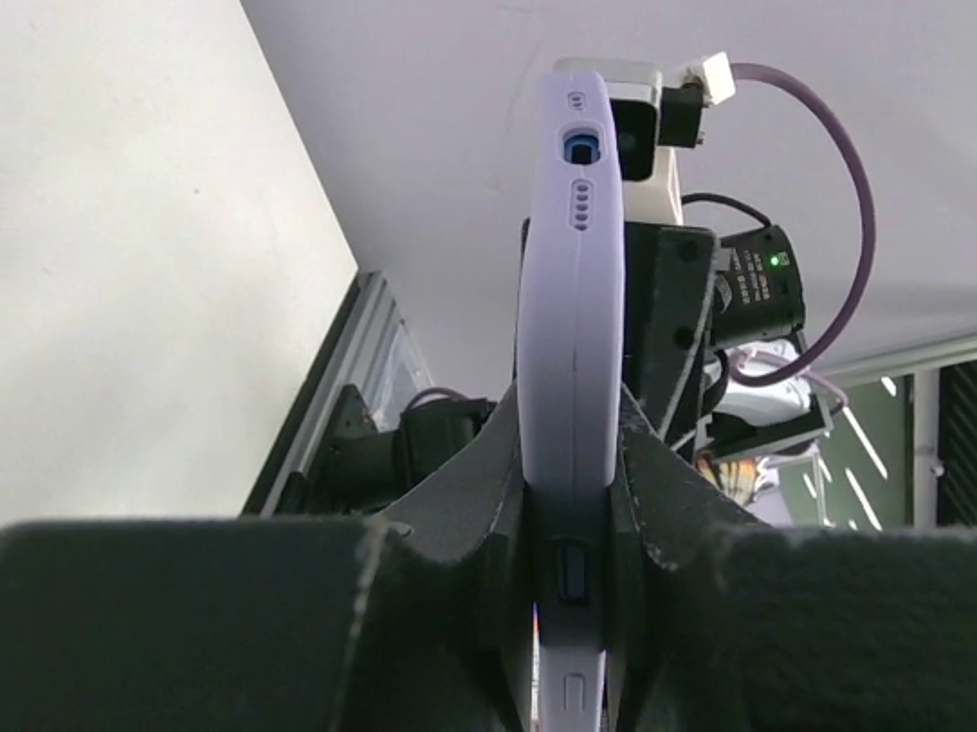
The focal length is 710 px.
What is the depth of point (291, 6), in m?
0.698
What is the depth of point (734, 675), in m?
0.032
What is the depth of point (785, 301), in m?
0.337
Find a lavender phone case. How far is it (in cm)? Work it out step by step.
Location: (572, 318)
Opposite edges: (517, 398), (616, 402)
Size in the image = √((616 - 517)² + (402 - 398)²) = 99 px
Actual size ≈ 1.2 cm
Depth = focal length · actual size / size in the image = 710 · 1.2 / 99 = 8.6 cm
